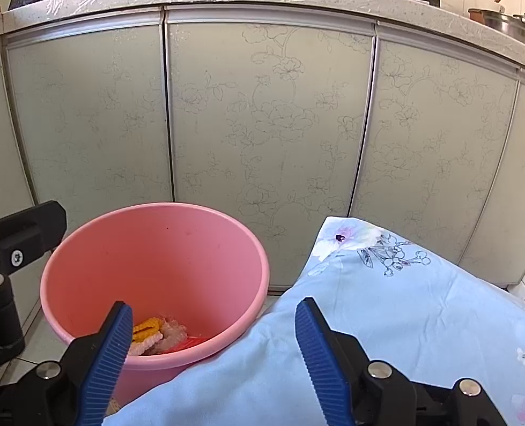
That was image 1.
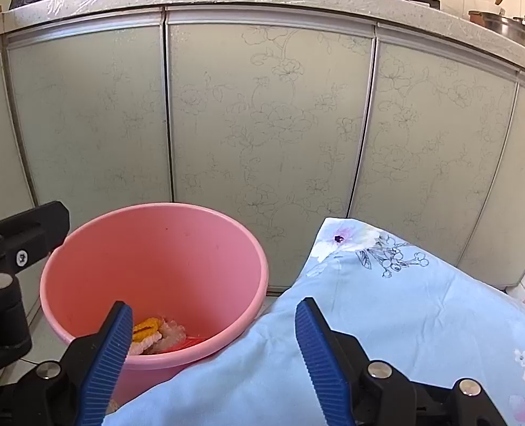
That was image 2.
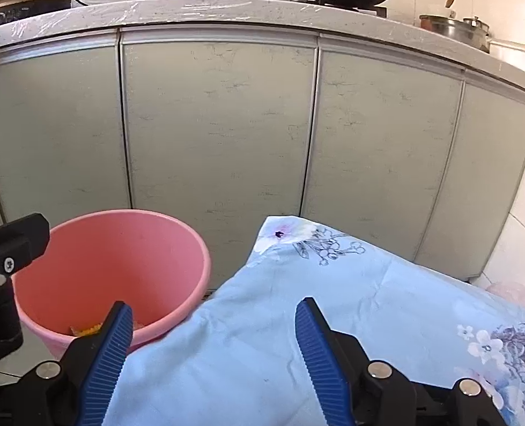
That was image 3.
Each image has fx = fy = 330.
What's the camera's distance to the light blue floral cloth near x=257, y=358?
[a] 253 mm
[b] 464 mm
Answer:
a
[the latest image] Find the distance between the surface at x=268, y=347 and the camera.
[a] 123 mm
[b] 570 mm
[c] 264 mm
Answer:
c
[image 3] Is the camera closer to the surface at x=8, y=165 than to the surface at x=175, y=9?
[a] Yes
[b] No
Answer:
b
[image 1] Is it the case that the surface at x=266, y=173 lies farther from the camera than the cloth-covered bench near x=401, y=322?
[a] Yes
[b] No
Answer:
a
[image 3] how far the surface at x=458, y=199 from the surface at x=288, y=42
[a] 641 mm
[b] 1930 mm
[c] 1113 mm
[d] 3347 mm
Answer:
a
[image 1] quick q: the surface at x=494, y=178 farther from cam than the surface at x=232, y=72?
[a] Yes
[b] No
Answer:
a
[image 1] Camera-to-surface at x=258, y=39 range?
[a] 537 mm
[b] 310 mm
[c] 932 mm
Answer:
a
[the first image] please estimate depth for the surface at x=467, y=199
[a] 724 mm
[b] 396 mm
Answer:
a
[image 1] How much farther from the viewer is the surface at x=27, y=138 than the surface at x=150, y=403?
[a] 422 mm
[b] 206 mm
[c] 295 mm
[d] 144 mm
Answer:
a
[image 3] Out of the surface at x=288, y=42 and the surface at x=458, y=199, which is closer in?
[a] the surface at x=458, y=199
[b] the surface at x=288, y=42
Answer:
b
